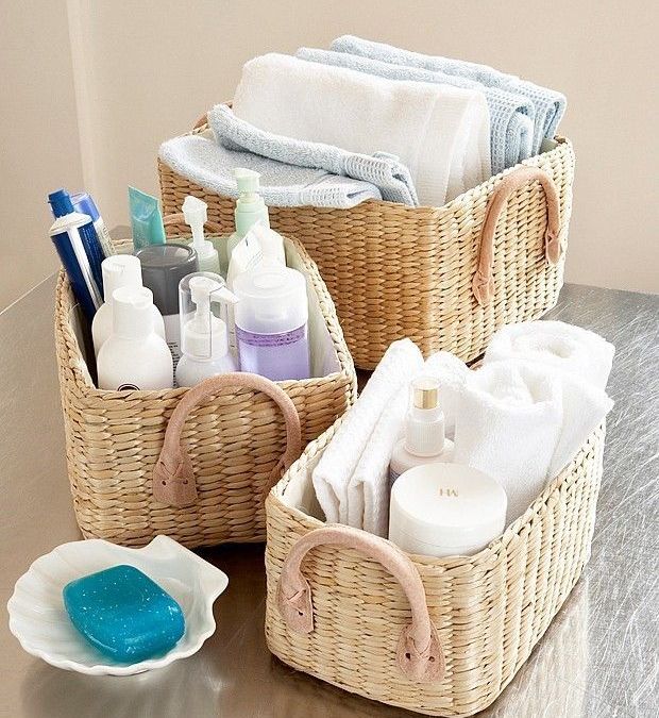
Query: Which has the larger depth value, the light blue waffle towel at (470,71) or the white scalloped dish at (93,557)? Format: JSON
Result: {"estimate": "light blue waffle towel"}
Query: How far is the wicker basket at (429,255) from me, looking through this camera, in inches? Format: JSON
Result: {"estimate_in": 57.6}
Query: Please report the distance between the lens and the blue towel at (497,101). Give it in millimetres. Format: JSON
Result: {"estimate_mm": 1562}
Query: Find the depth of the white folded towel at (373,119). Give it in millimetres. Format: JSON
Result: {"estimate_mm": 1533}
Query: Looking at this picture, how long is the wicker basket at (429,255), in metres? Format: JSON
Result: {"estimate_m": 0.340}
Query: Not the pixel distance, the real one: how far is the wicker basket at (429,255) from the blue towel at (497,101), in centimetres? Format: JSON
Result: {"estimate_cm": 18.6}
